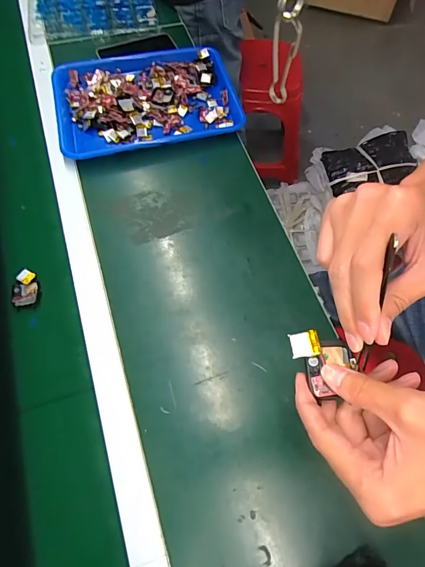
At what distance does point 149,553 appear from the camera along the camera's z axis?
0.437 metres

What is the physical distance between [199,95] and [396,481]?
2.370 feet

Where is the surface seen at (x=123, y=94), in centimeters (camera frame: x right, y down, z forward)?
(-16.5, -36.0, 72.2)

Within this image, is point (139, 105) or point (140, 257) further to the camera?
point (139, 105)

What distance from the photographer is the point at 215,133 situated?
26.78 inches

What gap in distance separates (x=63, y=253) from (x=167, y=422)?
1.047 feet

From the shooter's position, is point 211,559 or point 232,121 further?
point 232,121

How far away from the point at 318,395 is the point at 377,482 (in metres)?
0.068

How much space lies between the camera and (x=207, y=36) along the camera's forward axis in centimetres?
89.8

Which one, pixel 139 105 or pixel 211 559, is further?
pixel 139 105

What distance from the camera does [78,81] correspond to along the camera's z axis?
0.750 meters

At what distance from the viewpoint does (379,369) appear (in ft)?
0.863

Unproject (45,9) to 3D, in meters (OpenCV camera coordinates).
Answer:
(-0.368, -0.613, 0.863)

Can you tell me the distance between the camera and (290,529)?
43.7 cm

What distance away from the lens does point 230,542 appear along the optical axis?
438mm

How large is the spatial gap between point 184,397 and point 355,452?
31.4 cm

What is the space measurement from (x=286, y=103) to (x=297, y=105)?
4.3cm

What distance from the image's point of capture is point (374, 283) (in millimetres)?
210

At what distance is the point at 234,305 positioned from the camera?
0.557 m

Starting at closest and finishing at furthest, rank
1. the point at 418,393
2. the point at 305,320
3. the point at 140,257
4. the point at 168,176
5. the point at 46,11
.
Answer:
the point at 418,393
the point at 305,320
the point at 140,257
the point at 168,176
the point at 46,11

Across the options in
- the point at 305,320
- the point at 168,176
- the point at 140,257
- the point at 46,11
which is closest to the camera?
the point at 305,320

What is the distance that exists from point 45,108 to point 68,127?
0.073 meters

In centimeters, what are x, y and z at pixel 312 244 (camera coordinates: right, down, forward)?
(31.6, -12.4, 113.9)
